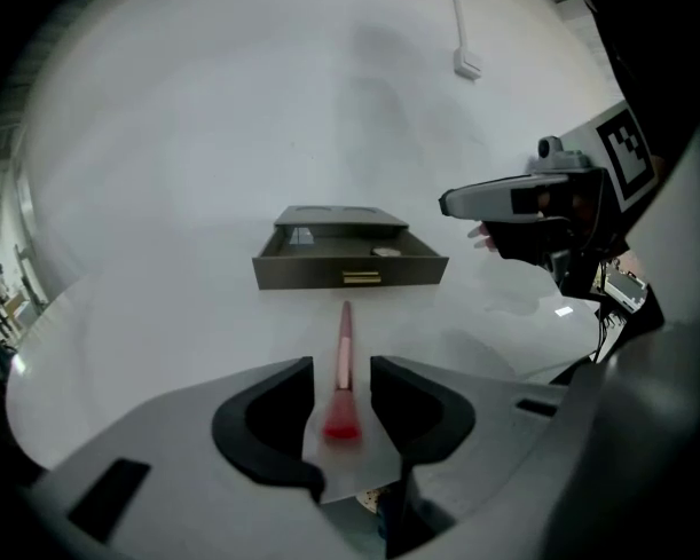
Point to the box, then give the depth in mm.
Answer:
(350, 263), 190 mm

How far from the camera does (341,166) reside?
0.43m

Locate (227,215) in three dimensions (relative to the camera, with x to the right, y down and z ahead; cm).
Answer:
(-39.4, -20.6, 46.2)

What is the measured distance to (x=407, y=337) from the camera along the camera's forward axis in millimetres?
156

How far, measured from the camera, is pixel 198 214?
0.45 m

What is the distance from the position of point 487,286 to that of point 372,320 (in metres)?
0.22

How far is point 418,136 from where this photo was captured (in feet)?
1.32

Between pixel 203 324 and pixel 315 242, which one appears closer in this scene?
pixel 203 324

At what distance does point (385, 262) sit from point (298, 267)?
0.324ft

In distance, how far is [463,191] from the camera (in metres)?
0.12

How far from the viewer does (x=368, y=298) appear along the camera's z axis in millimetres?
196

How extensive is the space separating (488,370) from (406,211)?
489 mm

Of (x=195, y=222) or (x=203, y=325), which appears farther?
(x=195, y=222)

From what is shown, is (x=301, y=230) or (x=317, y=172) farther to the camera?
(x=317, y=172)

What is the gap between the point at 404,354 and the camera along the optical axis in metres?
0.14

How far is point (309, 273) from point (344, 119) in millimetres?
465

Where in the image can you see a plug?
[468, 64]

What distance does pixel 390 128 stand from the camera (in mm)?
387

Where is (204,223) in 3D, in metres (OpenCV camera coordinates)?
(-0.497, -0.191, 0.465)
